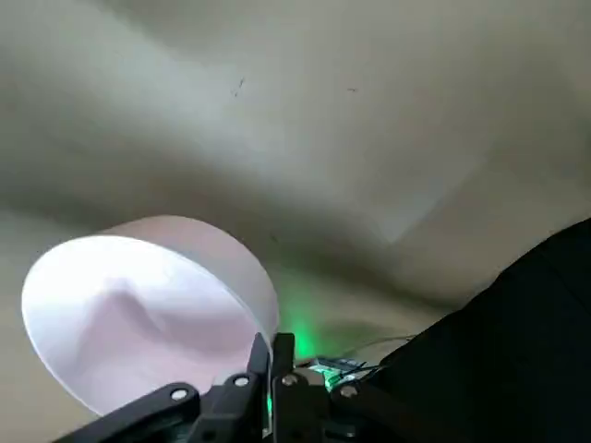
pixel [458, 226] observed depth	541 mm
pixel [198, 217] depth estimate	411 mm
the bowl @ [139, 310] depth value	199 mm
